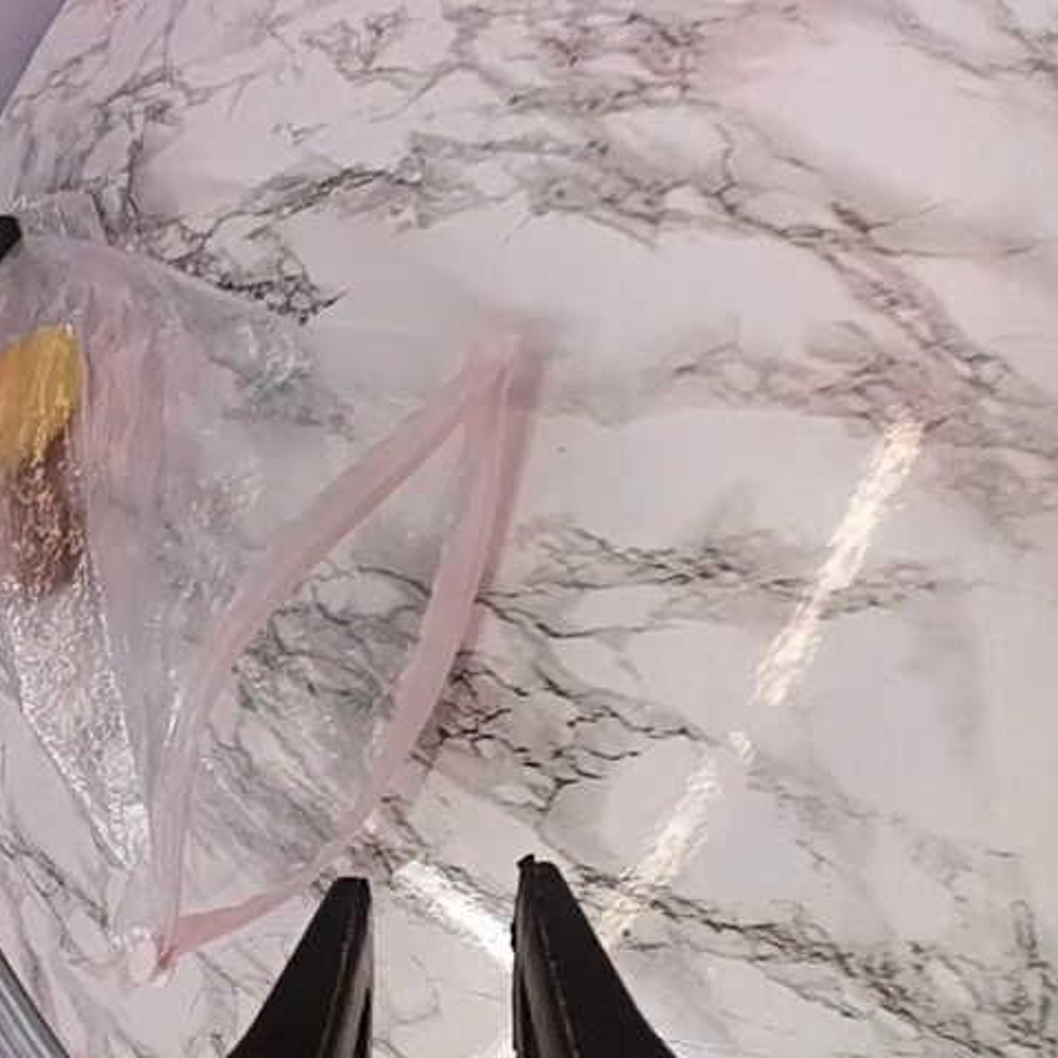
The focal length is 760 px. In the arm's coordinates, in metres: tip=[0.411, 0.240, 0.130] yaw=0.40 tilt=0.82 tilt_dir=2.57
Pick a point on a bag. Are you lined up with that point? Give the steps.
Bag: at (214, 516)
Where the gripper would land if it went straight down: (655, 782)
Offset right in the image ≈ -0.171 m
Offset up in the image ≈ 0.095 m
Image right, in the arm's axes = (cos(yaw), sin(yaw)) = (cos(0.40), sin(0.40)) = (0.921, 0.389)
Image up, in the arm's axes = (-sin(yaw), cos(yaw)) = (-0.389, 0.921)
Move = offset right × image right + offset up × image up = -0.171 × (0.921, 0.389) + 0.095 × (-0.389, 0.921) = (-0.194, 0.021) m
Target = tip + move = (0.411, 0.240) + (-0.194, 0.021) = (0.217, 0.261) m
Distance to move = √((-0.194)² + 0.021²) = 0.195 m
Lined up (within 0.02 m)? 0.195 ≥ 0.02, so no
